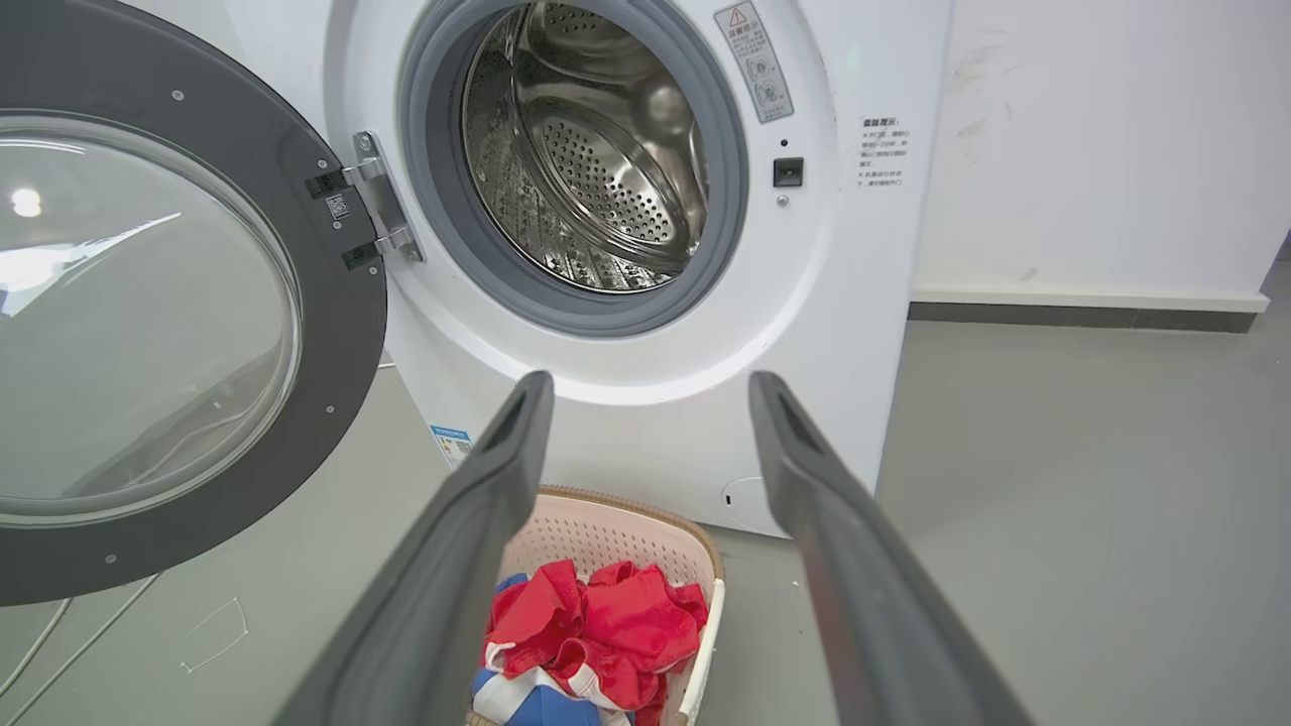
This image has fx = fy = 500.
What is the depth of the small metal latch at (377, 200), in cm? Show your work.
Actual size ≈ 11.6 cm
Edge pixels: (353, 140), (397, 249)
Size in pixels = √((397 - 353)² + (249 - 140)²) = 118 px
Depth = focal length · actual size / size in pixels = 500 · 11.6 / 118 = 49.2 cm
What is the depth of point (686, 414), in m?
0.556
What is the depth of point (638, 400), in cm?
56.9
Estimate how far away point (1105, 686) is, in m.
0.476
